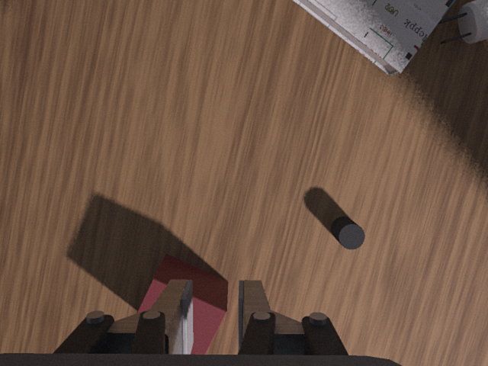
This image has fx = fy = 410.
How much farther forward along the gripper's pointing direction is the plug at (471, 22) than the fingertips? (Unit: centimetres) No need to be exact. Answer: Around 14 cm to go.
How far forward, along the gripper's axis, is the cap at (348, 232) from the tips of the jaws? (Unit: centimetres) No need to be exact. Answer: It's 13 cm.
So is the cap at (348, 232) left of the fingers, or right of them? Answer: Right.
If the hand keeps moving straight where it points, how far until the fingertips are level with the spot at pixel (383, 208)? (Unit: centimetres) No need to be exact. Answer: That'd be 15 cm.
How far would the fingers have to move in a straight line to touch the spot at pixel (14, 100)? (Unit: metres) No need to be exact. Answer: 0.22 m.
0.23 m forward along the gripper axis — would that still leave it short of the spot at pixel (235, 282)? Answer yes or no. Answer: no
